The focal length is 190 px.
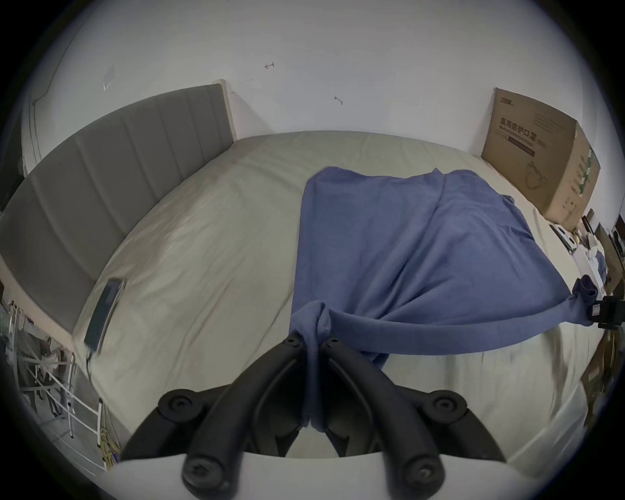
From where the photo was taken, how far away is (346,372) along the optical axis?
0.065 m

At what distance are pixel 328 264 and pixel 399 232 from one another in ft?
0.394

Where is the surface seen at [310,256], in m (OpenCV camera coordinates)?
(-0.003, 0.008, 0.246)

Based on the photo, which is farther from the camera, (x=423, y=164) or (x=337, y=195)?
(x=423, y=164)

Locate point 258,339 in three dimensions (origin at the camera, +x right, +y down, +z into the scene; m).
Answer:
(-0.059, 0.096, 0.182)

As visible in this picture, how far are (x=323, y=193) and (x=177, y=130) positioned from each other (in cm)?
61.5

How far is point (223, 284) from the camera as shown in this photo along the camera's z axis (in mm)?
232

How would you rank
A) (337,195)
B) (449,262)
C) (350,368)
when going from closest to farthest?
(350,368) < (449,262) < (337,195)

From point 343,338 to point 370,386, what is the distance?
0.068 meters

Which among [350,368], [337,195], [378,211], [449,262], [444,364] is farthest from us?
[337,195]

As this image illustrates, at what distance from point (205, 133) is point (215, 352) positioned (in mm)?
844

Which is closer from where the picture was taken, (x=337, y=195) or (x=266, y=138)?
(x=337, y=195)

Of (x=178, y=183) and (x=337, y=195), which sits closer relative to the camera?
(x=337, y=195)

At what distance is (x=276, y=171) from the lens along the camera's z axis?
1.528ft

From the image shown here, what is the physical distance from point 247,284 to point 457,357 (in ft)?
0.909

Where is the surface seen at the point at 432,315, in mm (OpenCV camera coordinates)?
(125, 68, 161)

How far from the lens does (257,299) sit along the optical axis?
21.5 cm

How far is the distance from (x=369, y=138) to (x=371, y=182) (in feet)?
1.668

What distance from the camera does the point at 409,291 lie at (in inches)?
7.37

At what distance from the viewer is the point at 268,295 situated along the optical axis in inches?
8.63

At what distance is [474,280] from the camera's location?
0.619 feet

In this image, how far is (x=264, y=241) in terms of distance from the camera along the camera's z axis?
28.4 cm

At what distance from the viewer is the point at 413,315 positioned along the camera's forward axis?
163 mm
